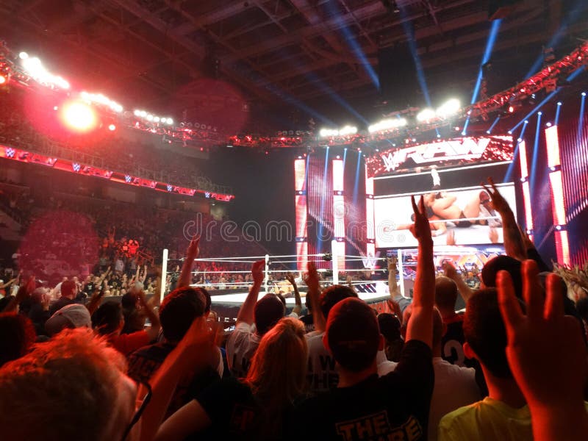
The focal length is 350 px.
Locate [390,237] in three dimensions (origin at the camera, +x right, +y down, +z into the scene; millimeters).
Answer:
(4219, 722, 15438)

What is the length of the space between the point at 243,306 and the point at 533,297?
2.30 m

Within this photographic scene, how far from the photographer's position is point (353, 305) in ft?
4.37

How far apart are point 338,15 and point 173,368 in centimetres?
1233

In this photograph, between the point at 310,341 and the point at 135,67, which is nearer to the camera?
the point at 310,341

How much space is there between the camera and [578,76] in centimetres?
1007

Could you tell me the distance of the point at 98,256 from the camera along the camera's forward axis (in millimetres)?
16172

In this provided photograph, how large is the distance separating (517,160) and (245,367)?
1413 centimetres

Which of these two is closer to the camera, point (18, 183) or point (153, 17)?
point (153, 17)

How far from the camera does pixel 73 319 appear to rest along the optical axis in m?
2.68

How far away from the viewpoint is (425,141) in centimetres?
1505

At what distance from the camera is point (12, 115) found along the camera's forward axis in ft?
51.2

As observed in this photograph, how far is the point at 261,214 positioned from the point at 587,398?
1775cm

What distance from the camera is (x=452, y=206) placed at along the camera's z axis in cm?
1408

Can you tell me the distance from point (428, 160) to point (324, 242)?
5.69 m

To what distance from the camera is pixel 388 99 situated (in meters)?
11.3

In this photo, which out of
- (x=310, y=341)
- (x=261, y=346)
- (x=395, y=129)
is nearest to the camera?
(x=261, y=346)

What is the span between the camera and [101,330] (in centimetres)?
261

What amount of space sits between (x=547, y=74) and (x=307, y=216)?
32.7ft

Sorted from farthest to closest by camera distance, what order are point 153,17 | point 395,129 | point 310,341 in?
point 395,129 → point 153,17 → point 310,341

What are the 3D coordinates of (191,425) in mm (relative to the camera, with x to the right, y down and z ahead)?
(-368, 735, 1270)

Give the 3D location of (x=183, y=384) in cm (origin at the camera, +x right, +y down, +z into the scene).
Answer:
(-51, 75, 162)
